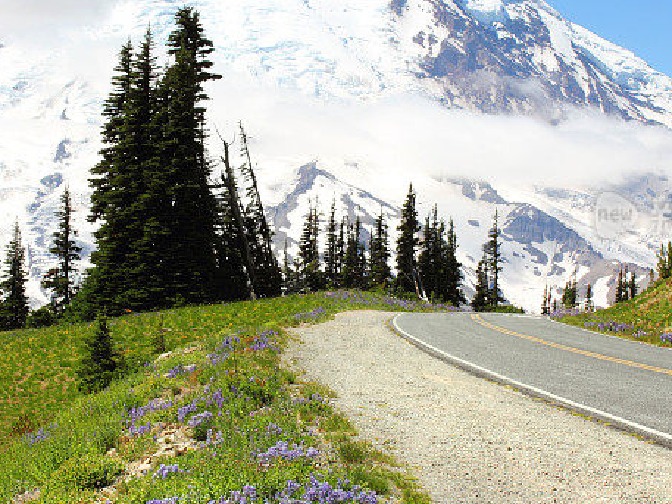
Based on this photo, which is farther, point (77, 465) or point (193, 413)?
point (193, 413)

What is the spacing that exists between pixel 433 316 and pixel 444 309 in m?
15.2

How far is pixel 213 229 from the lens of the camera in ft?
137

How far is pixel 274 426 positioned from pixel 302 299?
81.8 ft

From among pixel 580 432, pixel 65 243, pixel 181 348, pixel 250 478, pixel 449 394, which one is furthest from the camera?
pixel 65 243

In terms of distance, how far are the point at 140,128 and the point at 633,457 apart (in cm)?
3554

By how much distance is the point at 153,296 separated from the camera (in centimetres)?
3585

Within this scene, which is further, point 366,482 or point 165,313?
point 165,313

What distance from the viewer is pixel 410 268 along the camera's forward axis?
76016 mm

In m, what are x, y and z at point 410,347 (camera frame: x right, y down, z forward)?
(1.91, 2.42, 17.23)

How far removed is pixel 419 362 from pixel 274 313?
12.8m

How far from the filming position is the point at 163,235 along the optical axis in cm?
3623

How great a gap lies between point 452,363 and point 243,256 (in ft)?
107

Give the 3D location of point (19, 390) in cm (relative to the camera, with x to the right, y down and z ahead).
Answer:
(-986, 429, 2107)

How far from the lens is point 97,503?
6409 millimetres

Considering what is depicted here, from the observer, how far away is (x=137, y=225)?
1429 inches

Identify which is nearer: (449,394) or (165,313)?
(449,394)

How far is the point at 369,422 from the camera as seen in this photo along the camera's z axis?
29.7ft

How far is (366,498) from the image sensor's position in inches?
233

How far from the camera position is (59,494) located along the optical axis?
6756mm

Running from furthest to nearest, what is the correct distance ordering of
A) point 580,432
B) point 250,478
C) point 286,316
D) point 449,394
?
point 286,316 → point 449,394 → point 580,432 → point 250,478

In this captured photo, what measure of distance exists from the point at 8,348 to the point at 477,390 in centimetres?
1990

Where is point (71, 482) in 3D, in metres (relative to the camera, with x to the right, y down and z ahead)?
(-2.76, 2.40, 7.10)
